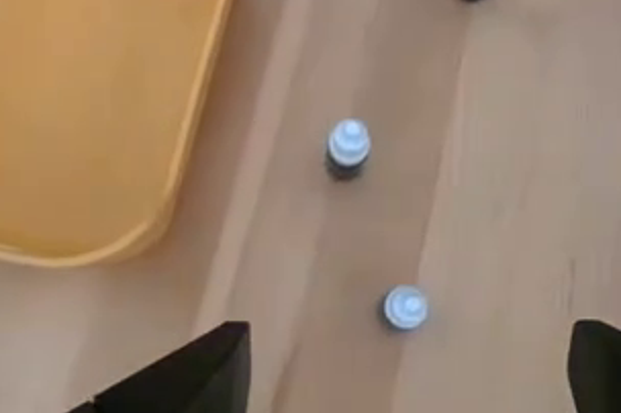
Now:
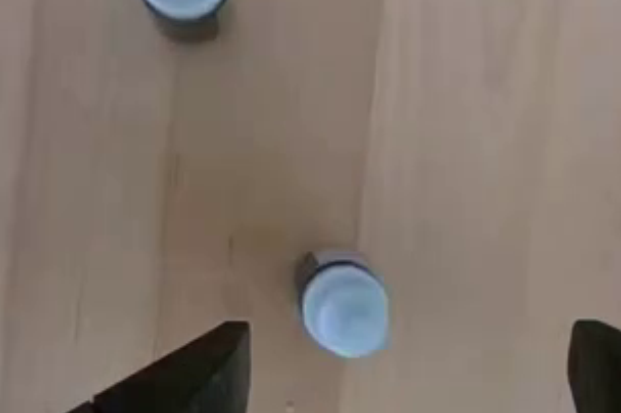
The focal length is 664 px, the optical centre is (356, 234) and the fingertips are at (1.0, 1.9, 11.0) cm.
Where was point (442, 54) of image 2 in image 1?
[469, 199]
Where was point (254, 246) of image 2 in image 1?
[358, 287]
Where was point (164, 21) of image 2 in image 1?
[335, 167]
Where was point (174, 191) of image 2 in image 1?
[322, 253]
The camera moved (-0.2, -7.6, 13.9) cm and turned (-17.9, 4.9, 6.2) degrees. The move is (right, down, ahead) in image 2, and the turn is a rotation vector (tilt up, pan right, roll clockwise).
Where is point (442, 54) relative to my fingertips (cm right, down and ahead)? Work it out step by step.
In image 1: (469, 199)
Lens distortion: small
Without the rotation = (469, 199) rotated by (17.9, -4.9, -6.2) degrees = (400, -28)
Shift in y = -28 − 54 = -82 px
Pixels from centre = -28 − 234 = -262 px
Depth = (focal length × move down − pixels from centre × move ahead) / shift = (664 × (-7.6) − (-262) × 13.9) / (-82) = (-5046.4 − (-3641.8)) / (-82) = -1404.6 / (-82) = 17.1 cm
Right of the camera = (x − centre x) × depth / focal length = (442 − 356) × 17.1 / 664 = 2.2 cm
Down from the camera = (y − centre y) × depth / focal length = (54 − 234) × 17.1 / 664 = -4.6 cm
Offset = (right, down, depth) − fingertips = (2.2, -4.6, 17.1) − (1.0, 1.9, 11.0) = (1.2, -6.5, 6.1) cm
If I closed now, would that point be between the fingertips? no
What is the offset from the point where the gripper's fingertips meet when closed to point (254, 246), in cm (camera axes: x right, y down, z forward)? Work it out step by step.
In image 1: (358, 287)
Lens distortion: small
Without the rotation = (358, 287) rotated by (17.9, -4.9, -6.2) degrees = (294, 79)
Shift in y = 79 − 246 = -167 px
Pixels from centre = 79 − 234 = -155 px
Depth = (focal length × move down − pixels from centre × move ahead) / shift = (664 × (-7.6) − (-155) × 13.9) / (-167) = (-5046.4 − (-2154.5)) / (-167) = -2891.9 / (-167) = 17.3 cm
Right of the camera = (x − centre x) × depth / focal length = (254 − 356) × 17.3 / 664 = -2.7 cm
Down from the camera = (y − centre y) × depth / focal length = (246 − 234) × 17.3 / 664 = 0.3 cm
Offset = (right, down, depth) − fingertips = (-2.7, 0.3, 17.3) − (1.0, 1.9, 11.0) = (-3.7, -1.6, 6.3) cm
If I closed now, would that point be between the fingertips? no
